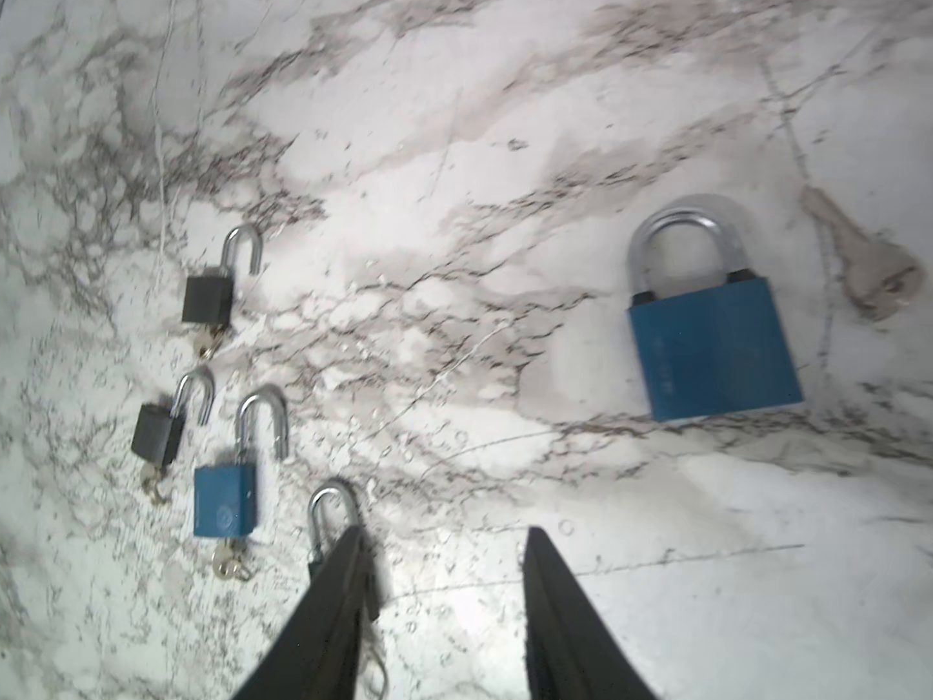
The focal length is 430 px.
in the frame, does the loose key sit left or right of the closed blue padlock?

Right

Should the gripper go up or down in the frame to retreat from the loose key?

Down

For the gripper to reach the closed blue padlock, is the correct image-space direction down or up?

Up

